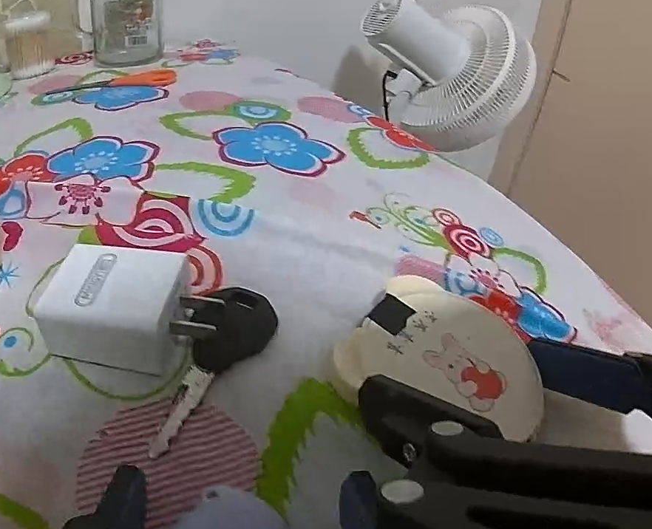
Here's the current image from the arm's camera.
**How much is the distance from pixel <263, 434> to pixel <491, 261>, in centimeters? A rough figure will do. Reply in plain English.**
Best guess: 16cm.

**What's the spatial distance between pixel <591, 416> and pixel <338, 357>, in centimeters? A rough figure will do. Reply in plain English.**
roughly 11cm

**Is pixel <495, 235> nearer to the camera than pixel <338, 357>, or the other way round? Reply in plain English.**
Pixel <338, 357> is nearer.

